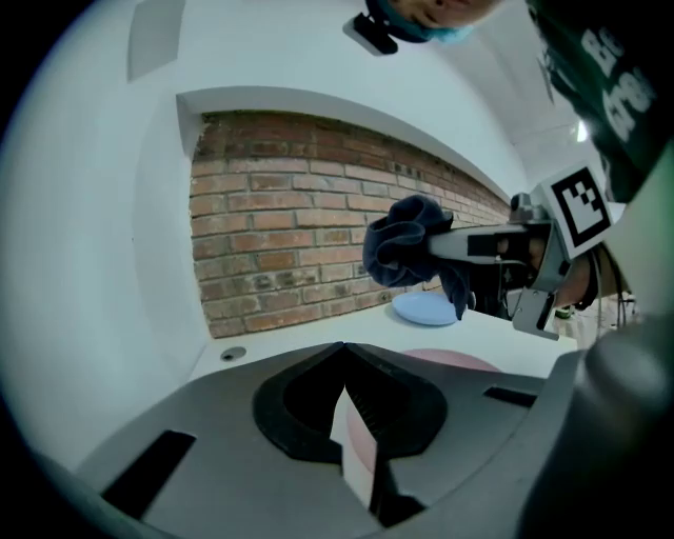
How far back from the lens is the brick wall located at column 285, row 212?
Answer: 432 millimetres
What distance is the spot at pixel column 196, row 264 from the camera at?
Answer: 347 millimetres
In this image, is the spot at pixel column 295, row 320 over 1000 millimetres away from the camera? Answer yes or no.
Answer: no
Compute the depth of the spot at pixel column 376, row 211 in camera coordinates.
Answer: 552 millimetres
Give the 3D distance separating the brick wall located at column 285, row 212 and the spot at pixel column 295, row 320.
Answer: 327 millimetres
